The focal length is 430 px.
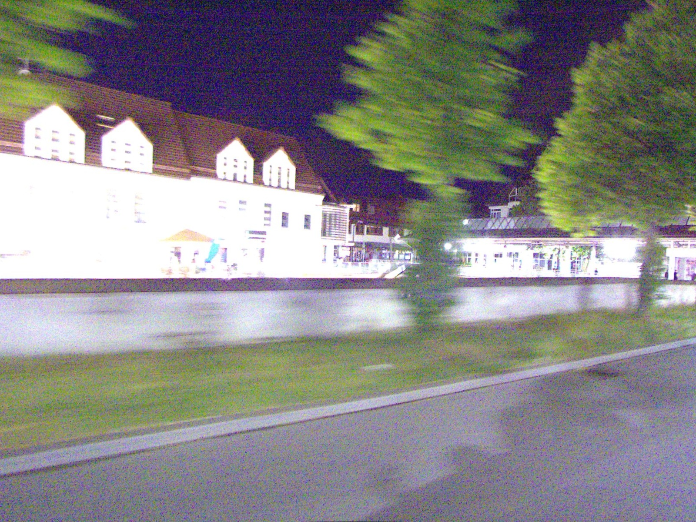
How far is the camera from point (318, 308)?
723 cm

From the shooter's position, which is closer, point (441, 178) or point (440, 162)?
point (440, 162)

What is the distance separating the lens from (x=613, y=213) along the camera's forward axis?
429 inches

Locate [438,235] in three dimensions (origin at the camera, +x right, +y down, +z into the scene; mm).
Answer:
(1334, -368, 6291)

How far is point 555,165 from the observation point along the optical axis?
1100cm

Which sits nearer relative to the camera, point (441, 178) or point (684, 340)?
point (441, 178)

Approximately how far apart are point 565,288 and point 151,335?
1001 cm

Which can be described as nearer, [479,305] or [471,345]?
[471,345]

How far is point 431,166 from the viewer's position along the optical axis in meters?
6.15

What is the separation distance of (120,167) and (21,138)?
543 centimetres

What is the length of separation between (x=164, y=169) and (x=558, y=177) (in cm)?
2718

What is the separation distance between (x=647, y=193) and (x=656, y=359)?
15.9 feet

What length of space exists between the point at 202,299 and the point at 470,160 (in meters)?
4.55

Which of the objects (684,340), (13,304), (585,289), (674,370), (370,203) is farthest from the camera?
(370,203)

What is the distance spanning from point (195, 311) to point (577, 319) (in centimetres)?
835

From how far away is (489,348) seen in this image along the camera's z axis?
6651mm

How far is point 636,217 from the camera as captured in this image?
10322 millimetres

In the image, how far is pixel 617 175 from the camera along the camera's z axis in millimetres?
10581

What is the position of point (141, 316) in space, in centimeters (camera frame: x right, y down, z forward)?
(-282, 73, 591)

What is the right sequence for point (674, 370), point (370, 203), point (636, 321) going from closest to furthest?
point (674, 370) < point (636, 321) < point (370, 203)

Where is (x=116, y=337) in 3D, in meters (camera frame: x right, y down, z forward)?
(-3.08, 0.98, 5.76)

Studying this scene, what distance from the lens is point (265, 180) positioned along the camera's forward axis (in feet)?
120

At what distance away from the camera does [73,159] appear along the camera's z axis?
1084 inches
